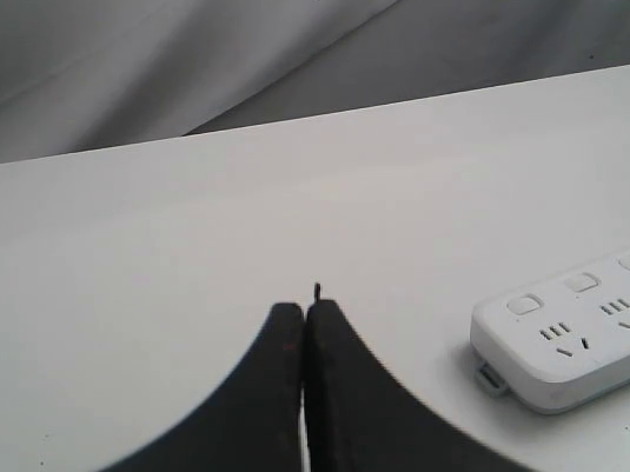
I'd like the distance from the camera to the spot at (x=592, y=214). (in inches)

Roughly 18.3 inches

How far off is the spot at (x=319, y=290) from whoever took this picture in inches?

Roughly 16.6 inches

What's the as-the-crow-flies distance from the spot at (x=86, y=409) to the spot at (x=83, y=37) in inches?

Roughly 25.2 inches

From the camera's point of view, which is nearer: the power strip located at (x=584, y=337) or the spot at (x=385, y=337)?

The power strip located at (x=584, y=337)

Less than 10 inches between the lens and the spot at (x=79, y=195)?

No

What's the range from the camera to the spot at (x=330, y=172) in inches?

Roughly 22.3 inches

